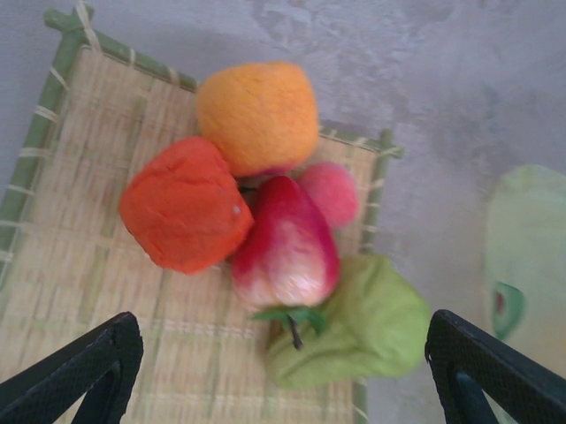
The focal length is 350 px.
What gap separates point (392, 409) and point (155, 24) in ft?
0.994

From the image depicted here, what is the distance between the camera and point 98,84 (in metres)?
0.178

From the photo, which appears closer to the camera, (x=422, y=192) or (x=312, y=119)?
(x=312, y=119)

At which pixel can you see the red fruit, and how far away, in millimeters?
(187, 208), 142 millimeters

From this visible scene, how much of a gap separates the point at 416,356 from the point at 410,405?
106mm

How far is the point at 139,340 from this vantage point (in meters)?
0.096

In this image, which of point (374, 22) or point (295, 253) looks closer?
point (295, 253)

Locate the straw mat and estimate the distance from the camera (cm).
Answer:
(72, 266), 16.7 cm

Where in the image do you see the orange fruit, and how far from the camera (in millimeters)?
(257, 116), 162 millimeters

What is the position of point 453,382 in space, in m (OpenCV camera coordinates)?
(0.042, 0.042, 0.082)

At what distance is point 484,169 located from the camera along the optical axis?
1.093 ft

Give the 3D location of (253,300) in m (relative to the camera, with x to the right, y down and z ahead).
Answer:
(-0.013, 0.044, 0.167)

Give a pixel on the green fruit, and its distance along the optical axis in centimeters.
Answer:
[354, 322], 16.7 centimeters

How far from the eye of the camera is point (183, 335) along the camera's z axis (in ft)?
0.607

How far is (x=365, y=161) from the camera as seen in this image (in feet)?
0.799

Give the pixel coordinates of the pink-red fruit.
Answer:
(287, 243)

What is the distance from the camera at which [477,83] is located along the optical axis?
0.355 meters

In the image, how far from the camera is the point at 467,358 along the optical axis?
0.248ft

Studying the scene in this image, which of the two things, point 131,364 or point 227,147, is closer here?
point 131,364

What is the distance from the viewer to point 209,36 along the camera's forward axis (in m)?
0.231

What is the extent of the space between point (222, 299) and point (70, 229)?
0.286 feet

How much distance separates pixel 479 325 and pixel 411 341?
16.8 cm
